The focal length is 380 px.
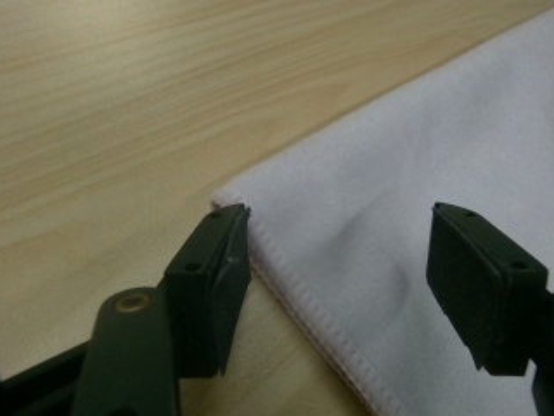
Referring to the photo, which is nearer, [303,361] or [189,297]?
[189,297]

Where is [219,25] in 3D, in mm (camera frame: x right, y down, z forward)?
(-25, -79, 165)

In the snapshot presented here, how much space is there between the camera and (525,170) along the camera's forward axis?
154 millimetres

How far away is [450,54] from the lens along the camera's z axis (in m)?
0.19

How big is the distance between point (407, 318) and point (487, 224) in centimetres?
3.4

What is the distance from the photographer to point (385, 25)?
0.617ft

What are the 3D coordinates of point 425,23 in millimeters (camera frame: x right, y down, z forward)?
(80, -99, 196)

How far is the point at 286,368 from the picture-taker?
0.11 metres

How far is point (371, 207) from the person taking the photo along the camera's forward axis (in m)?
0.12

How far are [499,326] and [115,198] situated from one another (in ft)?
0.36

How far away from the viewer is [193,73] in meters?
0.15

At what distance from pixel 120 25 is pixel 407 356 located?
159 millimetres

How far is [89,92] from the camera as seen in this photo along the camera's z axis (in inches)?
5.39

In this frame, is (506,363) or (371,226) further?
(371,226)

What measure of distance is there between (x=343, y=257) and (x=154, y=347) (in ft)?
0.20

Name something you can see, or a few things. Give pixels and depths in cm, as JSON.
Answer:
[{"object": "towel", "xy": [497, 130], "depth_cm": 15.9}]

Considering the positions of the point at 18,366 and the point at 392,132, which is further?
the point at 392,132

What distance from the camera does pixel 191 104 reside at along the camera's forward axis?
14.2cm
